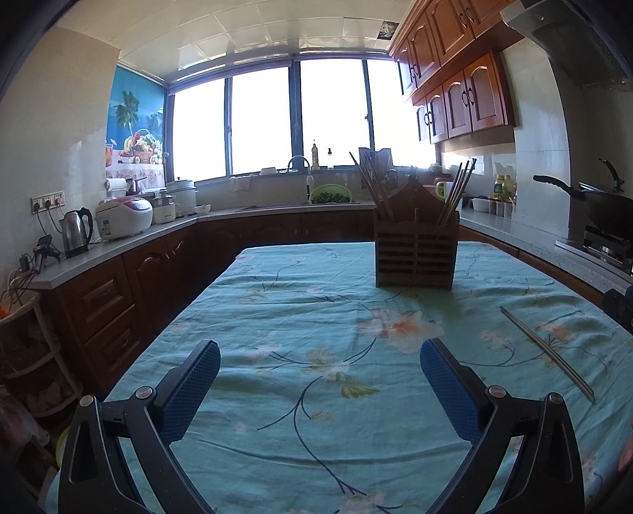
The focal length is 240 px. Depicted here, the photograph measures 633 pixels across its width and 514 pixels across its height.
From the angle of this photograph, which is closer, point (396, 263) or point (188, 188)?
point (396, 263)

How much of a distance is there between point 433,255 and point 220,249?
145.1 cm

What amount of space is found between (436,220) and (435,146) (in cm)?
215.4

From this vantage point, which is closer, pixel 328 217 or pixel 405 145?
pixel 328 217

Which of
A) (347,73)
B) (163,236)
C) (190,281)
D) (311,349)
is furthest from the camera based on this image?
(347,73)

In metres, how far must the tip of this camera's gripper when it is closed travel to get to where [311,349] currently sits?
0.17

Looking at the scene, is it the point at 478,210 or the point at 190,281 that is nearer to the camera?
the point at 478,210

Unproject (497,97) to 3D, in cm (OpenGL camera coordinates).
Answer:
(86.8, 84.1, -73.5)

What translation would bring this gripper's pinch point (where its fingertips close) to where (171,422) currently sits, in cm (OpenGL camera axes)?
(-4.7, -1.4, 7.3)

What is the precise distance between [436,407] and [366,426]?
69 mm

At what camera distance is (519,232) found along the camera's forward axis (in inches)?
25.15

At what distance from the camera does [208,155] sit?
80.48 inches

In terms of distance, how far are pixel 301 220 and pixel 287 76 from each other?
156.8cm

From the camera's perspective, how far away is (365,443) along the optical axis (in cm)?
16.1

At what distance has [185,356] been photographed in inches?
10.34

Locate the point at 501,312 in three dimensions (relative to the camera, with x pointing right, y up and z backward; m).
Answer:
(0.289, -0.069, -0.312)

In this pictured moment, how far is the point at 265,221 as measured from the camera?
150.2cm

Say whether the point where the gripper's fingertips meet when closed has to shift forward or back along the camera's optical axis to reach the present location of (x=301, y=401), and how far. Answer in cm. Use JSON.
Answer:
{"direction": "forward", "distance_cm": 7.9}

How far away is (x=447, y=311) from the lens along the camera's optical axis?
0.34m

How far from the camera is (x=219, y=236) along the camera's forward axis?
1532 millimetres

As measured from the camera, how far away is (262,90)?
184.7cm

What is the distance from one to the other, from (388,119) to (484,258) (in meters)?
2.02

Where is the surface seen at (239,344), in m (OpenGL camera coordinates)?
(-0.103, -0.096, -0.295)

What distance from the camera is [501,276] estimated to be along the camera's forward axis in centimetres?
43.1

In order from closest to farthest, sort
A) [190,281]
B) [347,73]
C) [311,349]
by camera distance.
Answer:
[311,349] → [190,281] → [347,73]

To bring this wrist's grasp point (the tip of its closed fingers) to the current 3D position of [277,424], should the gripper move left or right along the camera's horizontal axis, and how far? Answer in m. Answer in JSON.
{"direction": "left", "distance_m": 0.036}

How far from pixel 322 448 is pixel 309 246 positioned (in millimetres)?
590
